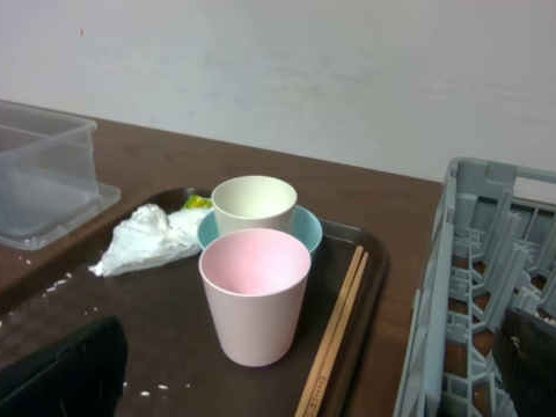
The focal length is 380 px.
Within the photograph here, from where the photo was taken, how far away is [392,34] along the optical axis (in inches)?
20.48

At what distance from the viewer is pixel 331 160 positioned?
64.4cm

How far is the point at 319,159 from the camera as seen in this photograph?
652mm

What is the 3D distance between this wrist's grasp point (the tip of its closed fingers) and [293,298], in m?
0.15

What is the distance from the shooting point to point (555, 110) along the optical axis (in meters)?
0.48

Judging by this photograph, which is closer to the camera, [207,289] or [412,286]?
[207,289]

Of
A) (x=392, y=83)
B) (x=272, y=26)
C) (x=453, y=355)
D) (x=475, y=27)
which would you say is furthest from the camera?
(x=272, y=26)

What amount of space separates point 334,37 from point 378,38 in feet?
0.21

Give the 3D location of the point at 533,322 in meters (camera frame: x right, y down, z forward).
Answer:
(0.058, 0.026, 0.081)

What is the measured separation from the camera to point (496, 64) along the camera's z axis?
0.48 meters

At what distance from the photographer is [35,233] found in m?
0.43

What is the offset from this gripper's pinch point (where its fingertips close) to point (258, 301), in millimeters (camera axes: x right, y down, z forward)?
(-18, 22, 136)

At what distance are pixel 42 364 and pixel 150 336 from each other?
0.851ft

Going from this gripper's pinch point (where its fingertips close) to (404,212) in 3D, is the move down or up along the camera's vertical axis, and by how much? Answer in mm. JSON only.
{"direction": "up", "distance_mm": 29}

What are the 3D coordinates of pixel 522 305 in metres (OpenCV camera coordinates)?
(0.204, 0.080, 0.297)

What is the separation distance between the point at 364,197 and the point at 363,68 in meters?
0.20

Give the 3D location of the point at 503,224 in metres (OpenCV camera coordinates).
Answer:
(0.249, 0.017, 0.396)

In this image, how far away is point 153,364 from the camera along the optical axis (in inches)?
11.32

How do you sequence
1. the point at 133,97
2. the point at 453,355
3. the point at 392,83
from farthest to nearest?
the point at 133,97, the point at 392,83, the point at 453,355

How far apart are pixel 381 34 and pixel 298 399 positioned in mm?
484

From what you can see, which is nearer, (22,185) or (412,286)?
(412,286)

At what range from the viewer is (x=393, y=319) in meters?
0.33

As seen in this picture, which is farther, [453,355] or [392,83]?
[392,83]

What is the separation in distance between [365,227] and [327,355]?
20.7cm

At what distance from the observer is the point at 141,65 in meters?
0.72

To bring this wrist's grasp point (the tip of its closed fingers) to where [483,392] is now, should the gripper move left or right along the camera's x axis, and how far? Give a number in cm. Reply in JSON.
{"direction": "right", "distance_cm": 13.9}

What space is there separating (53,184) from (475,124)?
0.55 m
